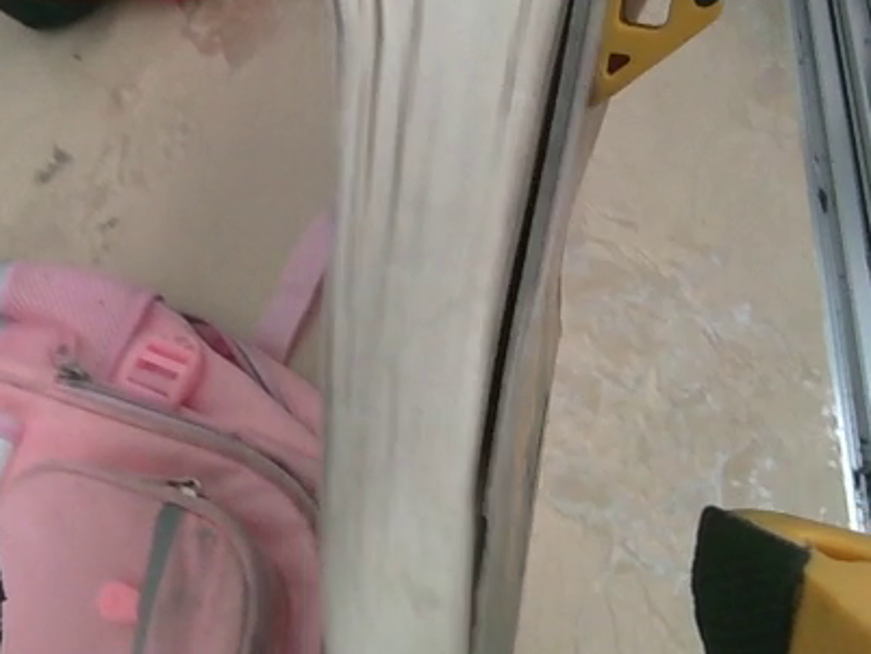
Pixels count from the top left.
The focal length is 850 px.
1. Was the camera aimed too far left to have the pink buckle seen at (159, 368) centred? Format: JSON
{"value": "no"}
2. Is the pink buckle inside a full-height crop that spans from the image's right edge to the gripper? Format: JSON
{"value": "no"}
